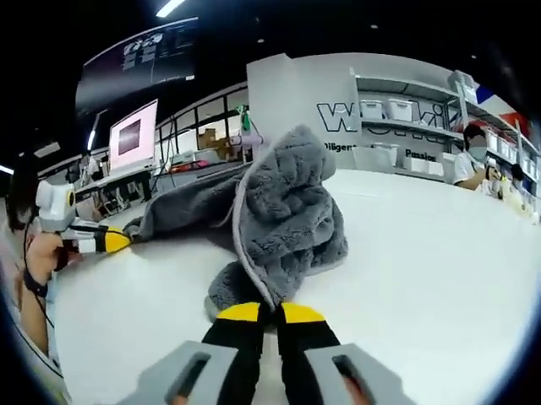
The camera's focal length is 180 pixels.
[INFO] closer to viewer the glowing monitor near (136, 134) vs the towel near (287, 219): the towel
[INFO] point (319, 112) to point (373, 212) depth separation: 1949 mm
[INFO] camera proximity point (146, 324) vs point (369, 213): point (146, 324)
